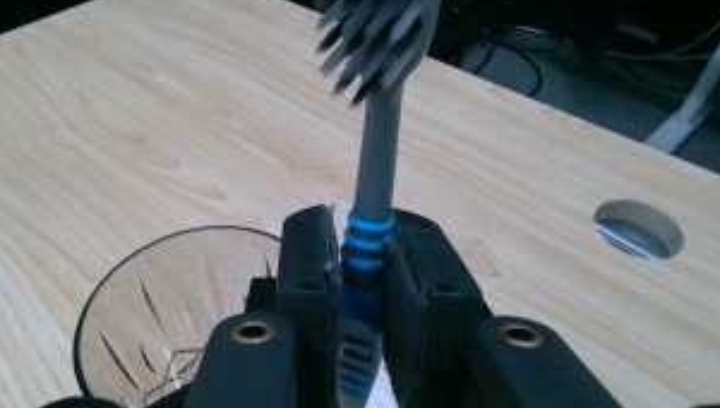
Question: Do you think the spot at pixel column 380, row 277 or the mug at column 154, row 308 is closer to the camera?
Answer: The spot at pixel column 380, row 277

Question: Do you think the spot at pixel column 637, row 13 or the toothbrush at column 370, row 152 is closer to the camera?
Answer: The toothbrush at column 370, row 152

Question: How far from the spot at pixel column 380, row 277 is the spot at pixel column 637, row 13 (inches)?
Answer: 86.7in

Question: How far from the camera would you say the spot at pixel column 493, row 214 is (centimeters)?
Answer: 33.4cm

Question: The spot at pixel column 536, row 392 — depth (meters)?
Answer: 0.061m

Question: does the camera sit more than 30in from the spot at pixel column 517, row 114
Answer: No

